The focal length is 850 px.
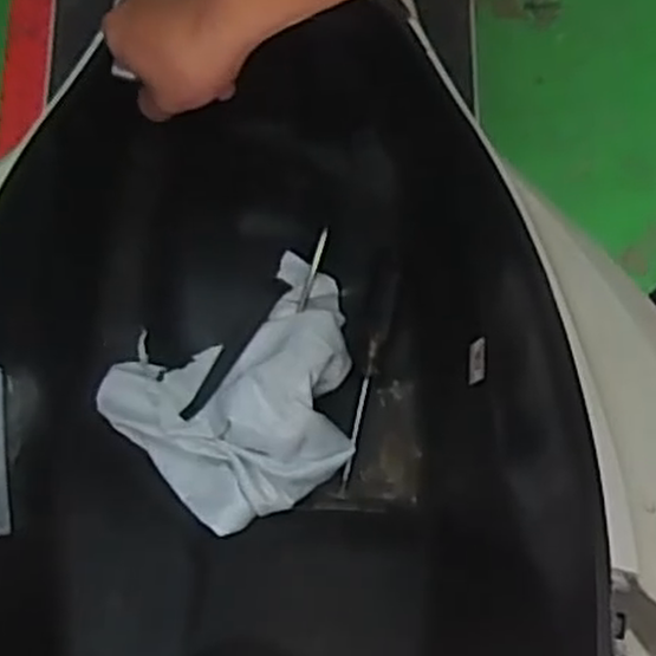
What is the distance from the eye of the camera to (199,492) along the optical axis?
0.584 metres

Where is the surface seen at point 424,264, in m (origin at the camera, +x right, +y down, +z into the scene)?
(0.074, -0.048, 0.669)

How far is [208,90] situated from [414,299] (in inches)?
9.19

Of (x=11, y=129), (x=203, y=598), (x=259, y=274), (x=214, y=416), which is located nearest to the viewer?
(x=203, y=598)

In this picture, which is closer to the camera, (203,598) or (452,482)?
(203,598)

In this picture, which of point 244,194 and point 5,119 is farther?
point 5,119

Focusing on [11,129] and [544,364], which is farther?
[11,129]

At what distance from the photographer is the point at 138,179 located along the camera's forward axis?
0.656 meters

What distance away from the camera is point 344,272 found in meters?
0.657

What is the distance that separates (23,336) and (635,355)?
16.38 inches

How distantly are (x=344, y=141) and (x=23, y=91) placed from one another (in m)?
0.710

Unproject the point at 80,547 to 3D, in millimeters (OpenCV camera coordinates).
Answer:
(-160, 143, 537)

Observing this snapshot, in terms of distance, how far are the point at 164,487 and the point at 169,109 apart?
25.3cm

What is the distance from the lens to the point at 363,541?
23.34 inches

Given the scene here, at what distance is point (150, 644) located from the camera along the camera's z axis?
50.5 centimetres

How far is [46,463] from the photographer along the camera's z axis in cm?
57.5

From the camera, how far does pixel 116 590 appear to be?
0.524 m

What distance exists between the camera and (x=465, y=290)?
667 millimetres

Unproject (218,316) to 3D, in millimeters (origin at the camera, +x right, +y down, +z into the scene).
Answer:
(-83, -9, 640)

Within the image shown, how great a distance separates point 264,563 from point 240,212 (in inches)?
10.47

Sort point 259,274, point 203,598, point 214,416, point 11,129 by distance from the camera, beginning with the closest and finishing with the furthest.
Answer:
point 203,598
point 214,416
point 259,274
point 11,129

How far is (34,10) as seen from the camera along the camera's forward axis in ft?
4.033

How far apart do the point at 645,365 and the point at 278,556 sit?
0.266 meters
